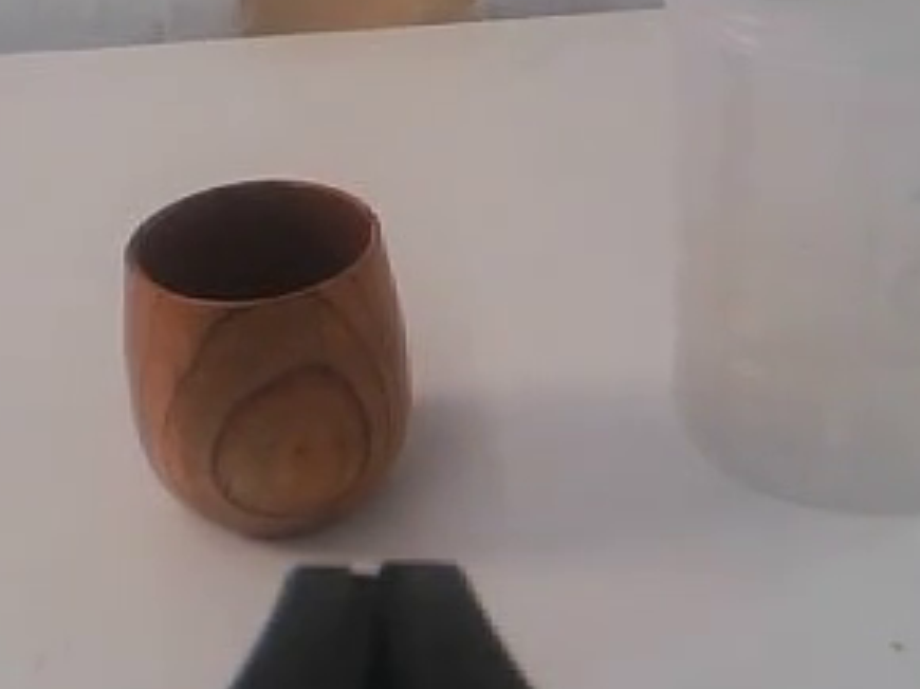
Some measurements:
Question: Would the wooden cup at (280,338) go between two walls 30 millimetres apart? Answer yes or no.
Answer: no

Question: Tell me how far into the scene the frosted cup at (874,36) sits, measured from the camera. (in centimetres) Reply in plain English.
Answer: The frosted cup at (874,36) is at a depth of 35.6 centimetres.

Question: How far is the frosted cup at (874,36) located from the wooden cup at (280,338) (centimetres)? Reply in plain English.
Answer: The direct distance between the frosted cup at (874,36) and the wooden cup at (280,338) works out to 15.4 centimetres.

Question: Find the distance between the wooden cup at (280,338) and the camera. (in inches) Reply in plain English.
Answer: From the lens, the wooden cup at (280,338) is about 14.8 inches away.

